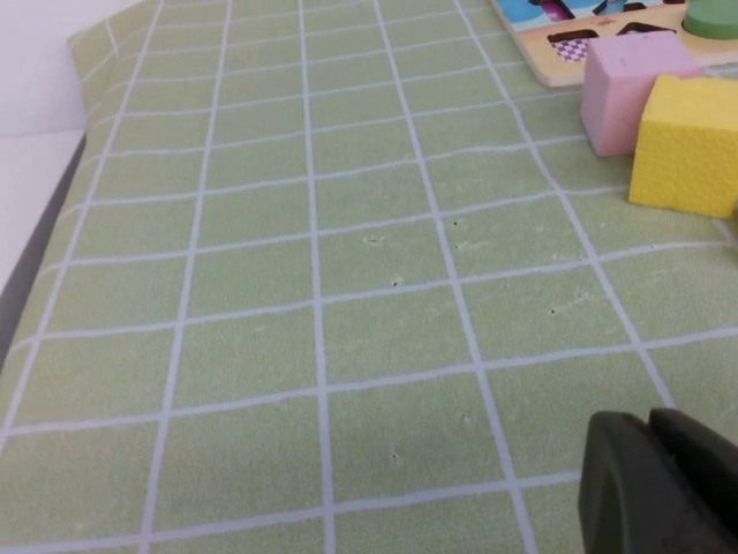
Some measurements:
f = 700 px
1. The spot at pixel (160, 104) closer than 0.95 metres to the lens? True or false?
True.
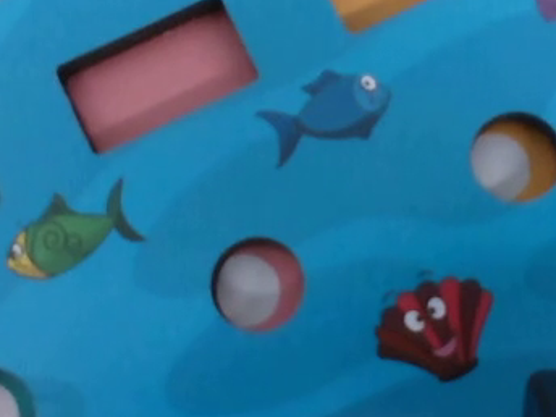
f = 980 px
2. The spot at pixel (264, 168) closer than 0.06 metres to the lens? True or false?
False.
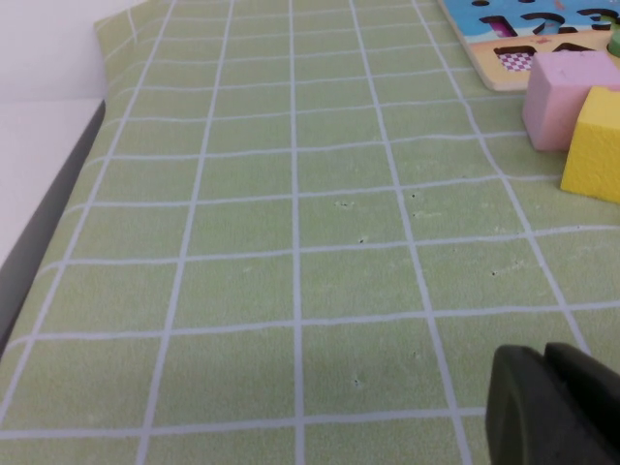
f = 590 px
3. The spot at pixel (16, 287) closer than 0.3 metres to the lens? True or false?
False.
